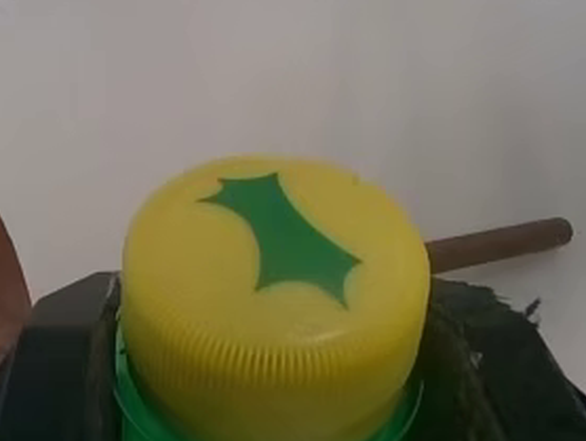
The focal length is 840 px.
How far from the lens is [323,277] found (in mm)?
76

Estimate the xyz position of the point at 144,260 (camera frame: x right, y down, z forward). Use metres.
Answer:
(-0.014, 0.004, 0.077)

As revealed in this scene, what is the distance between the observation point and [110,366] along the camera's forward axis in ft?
0.252

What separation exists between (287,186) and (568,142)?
335 millimetres

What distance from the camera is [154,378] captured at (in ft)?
0.244

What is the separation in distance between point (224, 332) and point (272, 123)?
1.021 feet

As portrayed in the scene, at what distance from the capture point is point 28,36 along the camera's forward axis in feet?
1.316

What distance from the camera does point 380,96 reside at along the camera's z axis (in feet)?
1.327

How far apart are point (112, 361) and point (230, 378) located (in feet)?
0.044

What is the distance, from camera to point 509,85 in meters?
0.428

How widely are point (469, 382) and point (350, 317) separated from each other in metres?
0.011

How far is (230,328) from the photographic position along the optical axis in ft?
0.231

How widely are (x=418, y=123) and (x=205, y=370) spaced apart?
1.090ft

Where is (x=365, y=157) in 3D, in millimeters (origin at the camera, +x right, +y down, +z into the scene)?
(31, -27, 367)

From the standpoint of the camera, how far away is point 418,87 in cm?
41.5

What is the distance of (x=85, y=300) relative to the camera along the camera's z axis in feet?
0.268

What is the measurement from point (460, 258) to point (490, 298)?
0.764 ft

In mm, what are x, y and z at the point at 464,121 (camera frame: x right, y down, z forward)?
(78, -46, 398)
